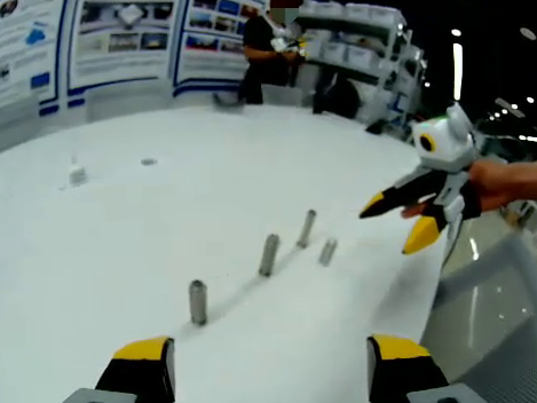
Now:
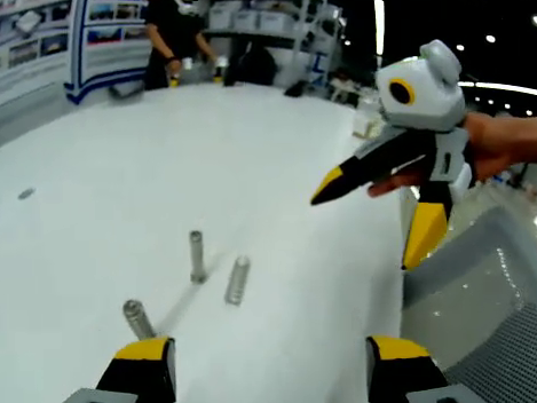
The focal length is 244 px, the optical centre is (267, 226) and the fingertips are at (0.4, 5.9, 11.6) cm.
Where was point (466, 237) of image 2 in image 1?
[485, 258]
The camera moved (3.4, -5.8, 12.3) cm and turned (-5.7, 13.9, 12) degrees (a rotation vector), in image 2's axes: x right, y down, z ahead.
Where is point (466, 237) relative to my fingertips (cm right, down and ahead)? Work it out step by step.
Same point in image 1: (485, 258)
Lens distortion: too large to triangulate
Depth: about 21.5 cm
Right of the camera: about 23.5 cm
Down from the camera: about 1.3 cm
Offset = (right, down, depth) - fingertips = (23.5, 1.3, 21.5) - (0.4, 5.9, 11.6) = (23.1, -4.6, 9.9) cm
Is that point where the fingertips would close? no
